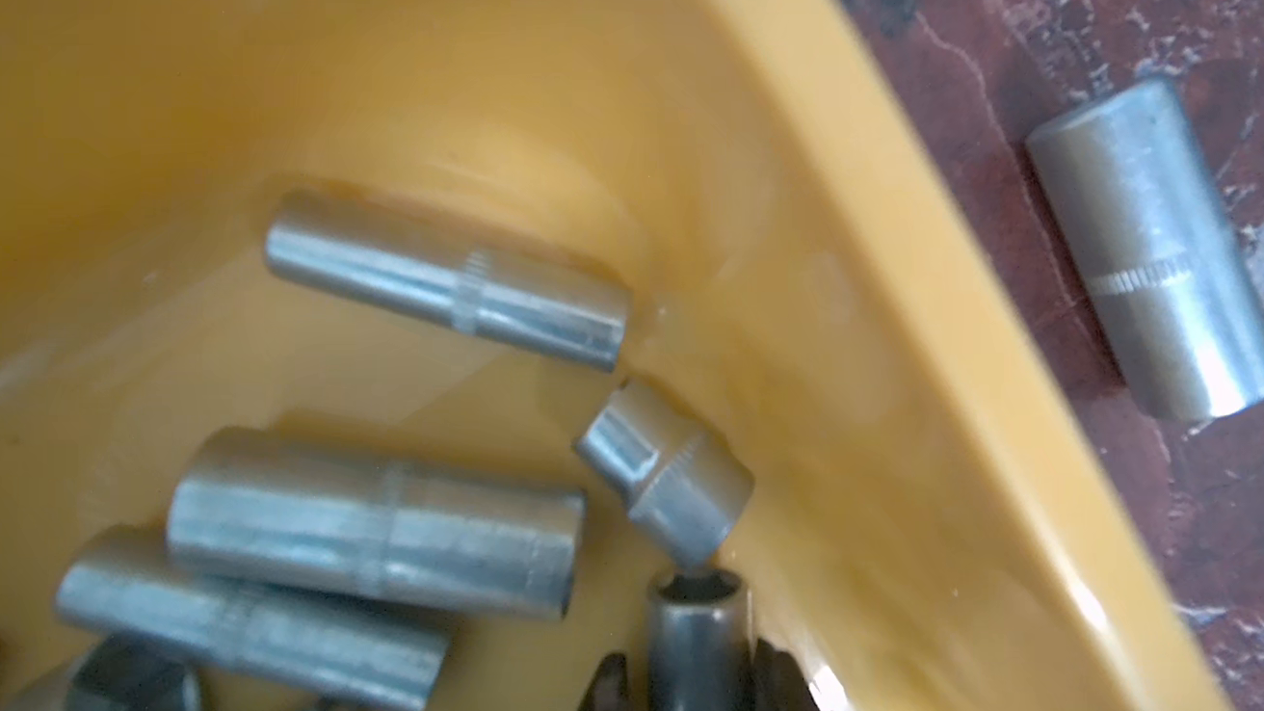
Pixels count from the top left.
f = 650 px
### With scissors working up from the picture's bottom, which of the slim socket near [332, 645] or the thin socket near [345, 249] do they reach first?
the slim socket

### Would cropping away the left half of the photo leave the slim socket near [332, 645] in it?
no

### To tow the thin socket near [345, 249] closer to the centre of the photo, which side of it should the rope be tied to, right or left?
right

